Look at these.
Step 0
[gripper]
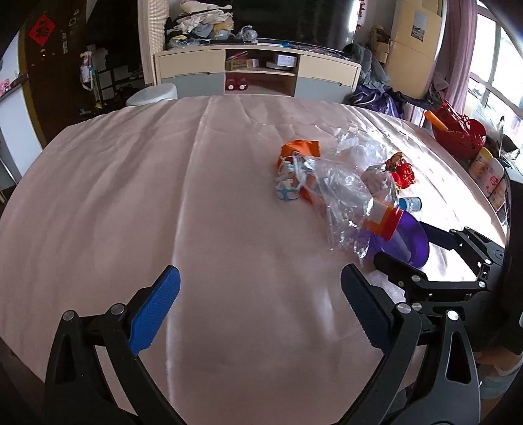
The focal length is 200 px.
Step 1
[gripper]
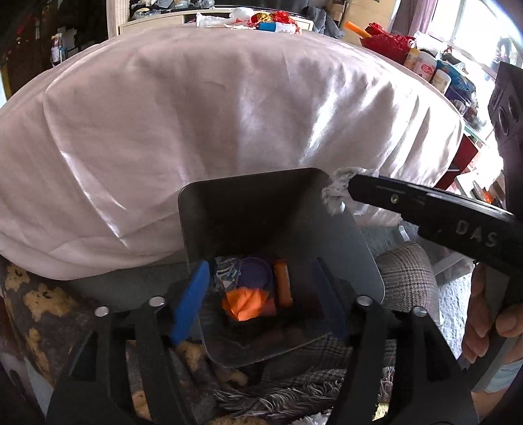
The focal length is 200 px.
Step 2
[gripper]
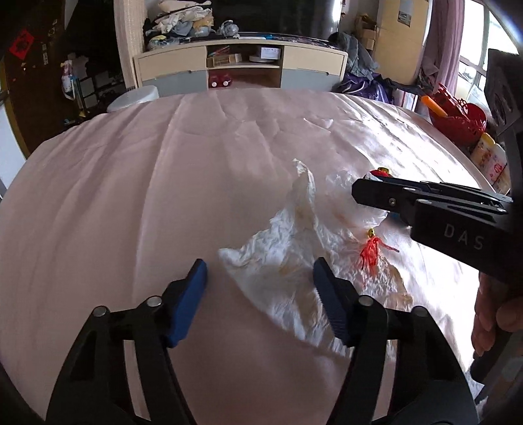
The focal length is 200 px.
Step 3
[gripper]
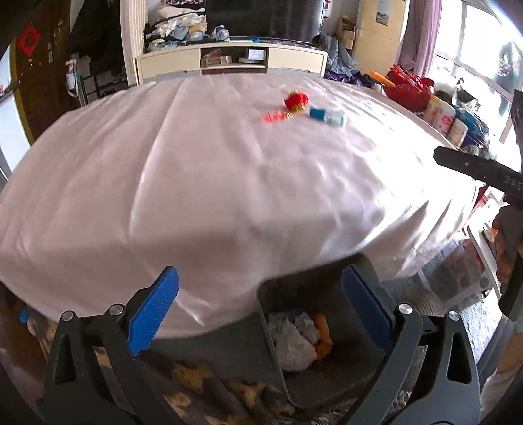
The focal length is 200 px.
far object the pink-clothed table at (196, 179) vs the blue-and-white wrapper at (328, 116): blue-and-white wrapper
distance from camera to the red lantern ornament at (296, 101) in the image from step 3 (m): 0.267
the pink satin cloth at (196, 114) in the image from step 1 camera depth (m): 0.136
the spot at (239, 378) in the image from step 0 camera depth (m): 0.093
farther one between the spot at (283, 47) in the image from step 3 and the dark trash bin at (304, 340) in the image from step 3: spot at (283, 47) in the image from step 3
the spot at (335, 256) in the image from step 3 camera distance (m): 0.244
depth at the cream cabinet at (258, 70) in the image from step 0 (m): 1.166
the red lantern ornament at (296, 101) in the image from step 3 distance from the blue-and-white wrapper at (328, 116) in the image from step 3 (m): 0.054
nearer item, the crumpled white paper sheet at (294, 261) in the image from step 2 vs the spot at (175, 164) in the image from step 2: crumpled white paper sheet at (294, 261) in the image from step 2
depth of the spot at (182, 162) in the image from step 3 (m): 0.177
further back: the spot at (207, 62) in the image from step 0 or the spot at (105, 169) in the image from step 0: spot at (207, 62) in the image from step 0
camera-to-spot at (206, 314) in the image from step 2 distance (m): 0.102
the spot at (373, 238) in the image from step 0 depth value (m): 0.149
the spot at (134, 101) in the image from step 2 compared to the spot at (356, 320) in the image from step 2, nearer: spot at (356, 320) in the image from step 2
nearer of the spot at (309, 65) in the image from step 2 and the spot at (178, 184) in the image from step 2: spot at (178, 184) in the image from step 2
